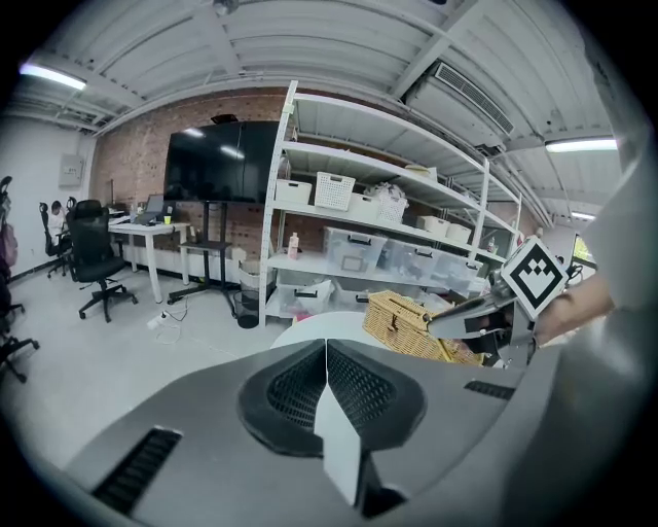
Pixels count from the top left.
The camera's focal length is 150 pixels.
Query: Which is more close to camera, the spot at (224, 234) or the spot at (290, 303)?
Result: the spot at (290, 303)
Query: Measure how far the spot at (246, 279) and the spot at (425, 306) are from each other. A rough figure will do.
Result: ~1.7 m
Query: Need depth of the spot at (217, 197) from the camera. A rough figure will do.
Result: ~1.1 m
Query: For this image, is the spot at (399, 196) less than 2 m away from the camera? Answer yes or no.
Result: yes
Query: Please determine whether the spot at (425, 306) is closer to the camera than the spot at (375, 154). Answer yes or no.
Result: yes
